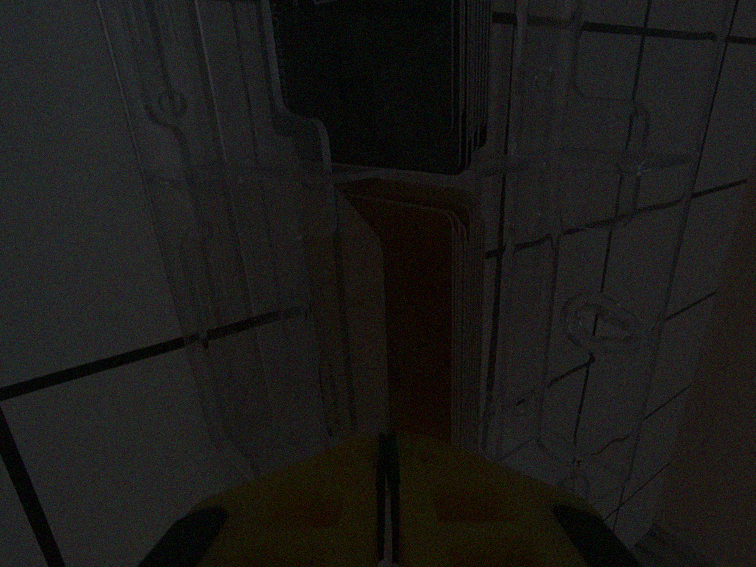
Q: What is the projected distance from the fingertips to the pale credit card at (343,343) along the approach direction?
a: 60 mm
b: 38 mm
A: b
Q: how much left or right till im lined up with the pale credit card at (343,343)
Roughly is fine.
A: 11 mm to the left
